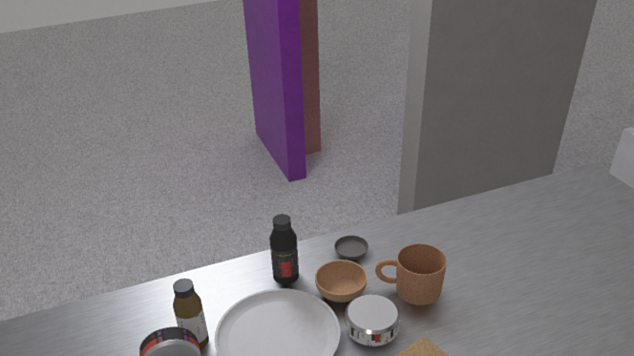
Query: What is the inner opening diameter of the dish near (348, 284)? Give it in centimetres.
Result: 8.2 cm
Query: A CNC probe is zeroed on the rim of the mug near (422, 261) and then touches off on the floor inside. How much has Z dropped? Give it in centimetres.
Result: 6.3 cm
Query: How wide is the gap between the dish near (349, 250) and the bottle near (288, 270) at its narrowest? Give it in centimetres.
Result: 8.1 cm
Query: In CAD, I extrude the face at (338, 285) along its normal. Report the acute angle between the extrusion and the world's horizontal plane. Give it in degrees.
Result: 90°
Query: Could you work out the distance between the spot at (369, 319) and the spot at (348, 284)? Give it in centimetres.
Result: 11.8 cm
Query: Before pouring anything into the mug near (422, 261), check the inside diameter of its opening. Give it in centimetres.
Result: 7.6 cm
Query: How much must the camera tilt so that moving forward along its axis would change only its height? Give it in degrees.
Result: 58°
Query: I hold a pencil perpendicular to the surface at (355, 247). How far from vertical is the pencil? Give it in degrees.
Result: 0°
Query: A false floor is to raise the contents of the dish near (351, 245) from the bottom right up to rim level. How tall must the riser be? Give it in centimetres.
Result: 1.0 cm
